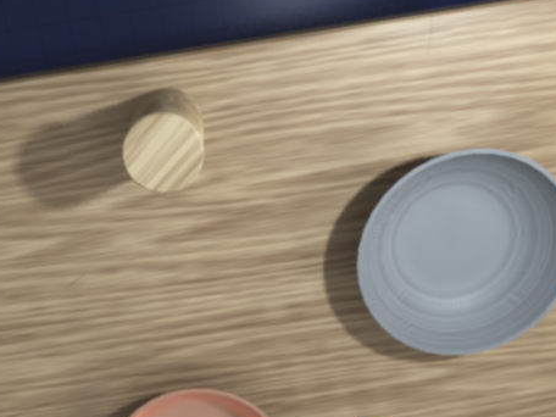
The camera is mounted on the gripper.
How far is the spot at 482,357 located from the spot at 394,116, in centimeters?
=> 19.7 cm
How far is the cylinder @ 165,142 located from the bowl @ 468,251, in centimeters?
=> 23.8 cm
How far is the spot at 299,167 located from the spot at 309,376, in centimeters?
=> 15.9 cm
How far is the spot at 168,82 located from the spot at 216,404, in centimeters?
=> 23.6 cm
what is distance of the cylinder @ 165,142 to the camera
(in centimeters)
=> 38.1 cm
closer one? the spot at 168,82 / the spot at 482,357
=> The spot at 168,82
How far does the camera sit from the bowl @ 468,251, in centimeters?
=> 50.6 cm
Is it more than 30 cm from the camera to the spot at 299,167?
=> Yes
